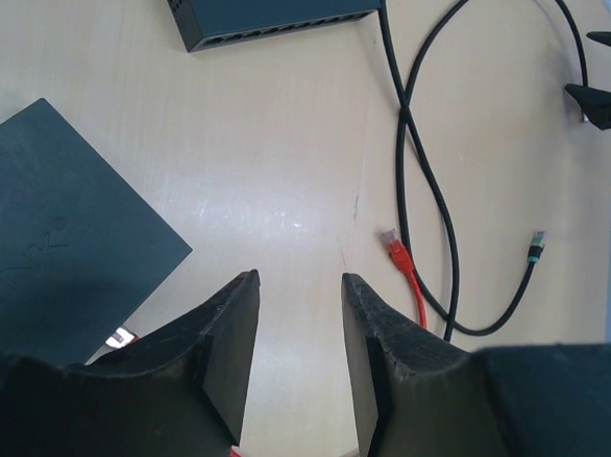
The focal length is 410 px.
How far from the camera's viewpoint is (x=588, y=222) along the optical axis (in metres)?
0.619

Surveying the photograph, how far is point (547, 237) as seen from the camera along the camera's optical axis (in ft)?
1.743

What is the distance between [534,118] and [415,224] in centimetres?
27.4

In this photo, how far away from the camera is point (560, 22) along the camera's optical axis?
562mm

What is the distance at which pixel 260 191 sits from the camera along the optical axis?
275mm

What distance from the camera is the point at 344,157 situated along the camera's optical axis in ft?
1.050

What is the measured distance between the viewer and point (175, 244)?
0.217 metres

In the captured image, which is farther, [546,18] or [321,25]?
[546,18]

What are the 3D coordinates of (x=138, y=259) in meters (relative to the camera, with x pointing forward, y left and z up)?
(0.206, 0.084, -0.016)

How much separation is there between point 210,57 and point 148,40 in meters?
0.037

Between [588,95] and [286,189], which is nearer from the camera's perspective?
[286,189]

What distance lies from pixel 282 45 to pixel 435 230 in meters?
0.216

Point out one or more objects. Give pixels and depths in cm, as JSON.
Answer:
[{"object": "black switch", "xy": [58, 235], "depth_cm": 18.6}]

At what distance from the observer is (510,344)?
0.471 meters

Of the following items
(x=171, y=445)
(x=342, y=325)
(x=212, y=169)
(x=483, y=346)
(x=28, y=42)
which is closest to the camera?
(x=171, y=445)

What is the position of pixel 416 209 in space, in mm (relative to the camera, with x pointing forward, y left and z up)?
(370, -101, 17)

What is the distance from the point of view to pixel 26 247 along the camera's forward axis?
0.586 feet

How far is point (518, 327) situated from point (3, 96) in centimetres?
52.6
